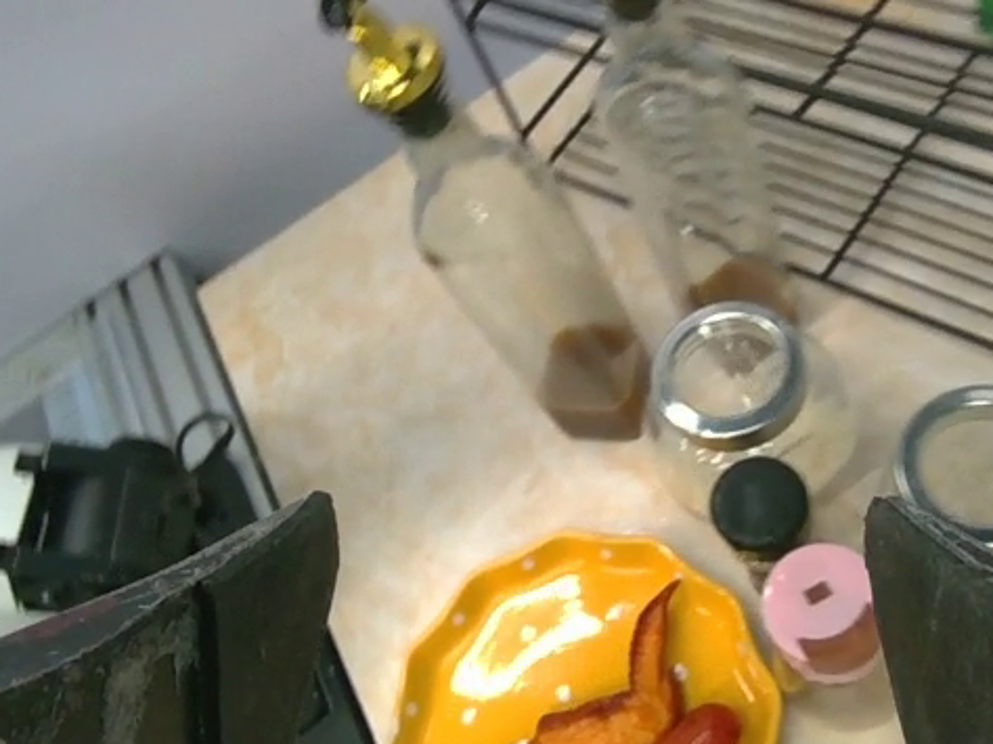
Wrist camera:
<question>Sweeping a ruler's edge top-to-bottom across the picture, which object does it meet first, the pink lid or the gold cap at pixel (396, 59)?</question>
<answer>The gold cap</answer>
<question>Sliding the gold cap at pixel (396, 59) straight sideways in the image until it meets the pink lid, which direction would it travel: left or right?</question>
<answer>Right</answer>
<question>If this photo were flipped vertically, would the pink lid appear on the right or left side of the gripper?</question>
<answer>Right</answer>
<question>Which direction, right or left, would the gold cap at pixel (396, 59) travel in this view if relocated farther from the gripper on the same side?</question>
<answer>Left</answer>
